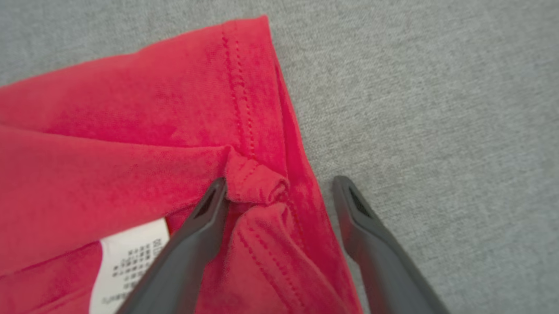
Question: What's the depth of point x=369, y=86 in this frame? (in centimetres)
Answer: around 10.4 centimetres

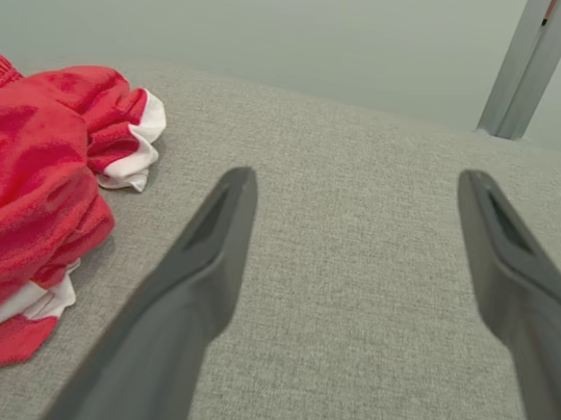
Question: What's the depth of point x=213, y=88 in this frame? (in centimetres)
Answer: around 42.8 centimetres

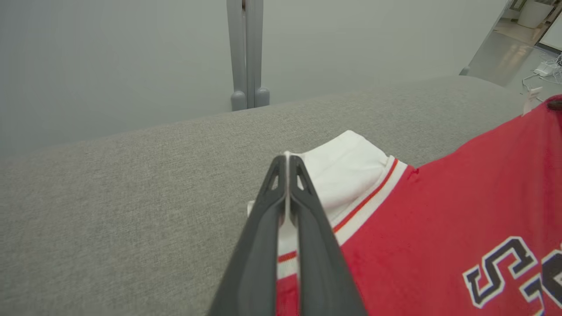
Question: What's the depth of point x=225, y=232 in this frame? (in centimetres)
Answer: around 15.4 centimetres

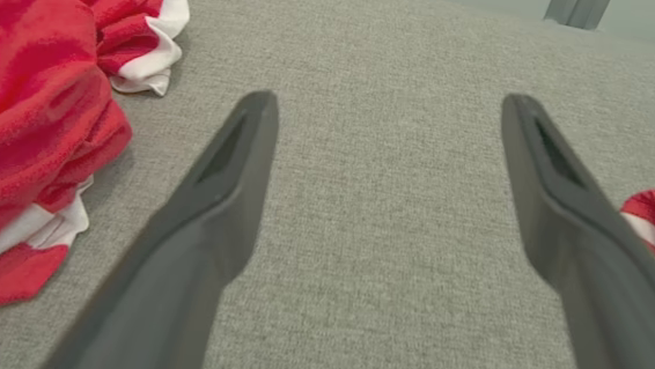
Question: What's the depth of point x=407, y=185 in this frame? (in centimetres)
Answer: around 25.2 centimetres

